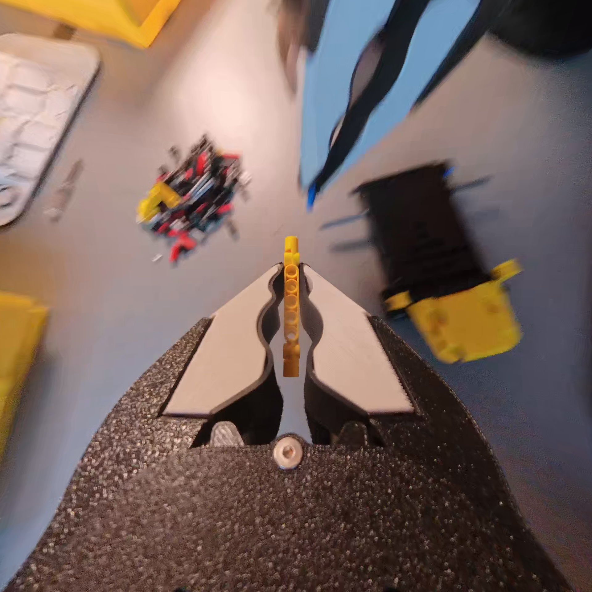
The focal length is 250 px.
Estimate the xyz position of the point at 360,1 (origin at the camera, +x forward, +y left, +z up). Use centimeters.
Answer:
(8.9, -2.3, 10.6)

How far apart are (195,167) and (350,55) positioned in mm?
167

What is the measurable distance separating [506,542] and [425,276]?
0.470 feet

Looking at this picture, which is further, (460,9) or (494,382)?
(494,382)

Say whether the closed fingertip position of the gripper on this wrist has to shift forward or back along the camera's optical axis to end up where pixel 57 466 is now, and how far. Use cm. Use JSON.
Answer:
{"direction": "forward", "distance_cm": 4.8}

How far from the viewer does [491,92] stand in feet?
0.693

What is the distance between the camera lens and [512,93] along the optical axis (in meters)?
0.208

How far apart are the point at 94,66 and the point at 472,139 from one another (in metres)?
0.389

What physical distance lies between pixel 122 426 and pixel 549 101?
13.57 inches

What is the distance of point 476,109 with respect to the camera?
0.689 feet

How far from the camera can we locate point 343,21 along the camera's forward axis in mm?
93

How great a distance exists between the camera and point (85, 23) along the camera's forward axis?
0.908 feet

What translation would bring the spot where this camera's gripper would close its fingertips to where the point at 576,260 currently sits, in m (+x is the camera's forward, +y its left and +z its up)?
(0.024, -0.199, 0.011)

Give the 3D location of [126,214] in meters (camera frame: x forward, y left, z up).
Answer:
(0.234, 0.160, 0.077)

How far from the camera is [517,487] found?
0.511ft

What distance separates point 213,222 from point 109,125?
0.551ft

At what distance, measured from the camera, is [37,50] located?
0.285m

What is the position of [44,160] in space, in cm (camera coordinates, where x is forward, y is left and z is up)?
(25.1, 25.4, 13.7)

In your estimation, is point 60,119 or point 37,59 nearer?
point 60,119

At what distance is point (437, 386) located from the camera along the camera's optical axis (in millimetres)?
71

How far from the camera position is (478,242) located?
188 mm

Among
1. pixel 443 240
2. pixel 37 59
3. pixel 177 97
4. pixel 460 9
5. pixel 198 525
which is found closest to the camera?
pixel 198 525

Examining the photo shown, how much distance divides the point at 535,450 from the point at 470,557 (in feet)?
0.594

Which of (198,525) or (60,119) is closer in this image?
(198,525)

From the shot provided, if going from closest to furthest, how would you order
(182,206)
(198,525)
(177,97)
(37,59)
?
(198,525)
(182,206)
(177,97)
(37,59)

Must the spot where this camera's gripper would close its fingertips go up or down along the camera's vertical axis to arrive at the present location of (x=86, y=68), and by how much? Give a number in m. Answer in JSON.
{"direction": "up", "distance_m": 0.233}

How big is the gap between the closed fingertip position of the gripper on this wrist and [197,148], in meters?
0.175
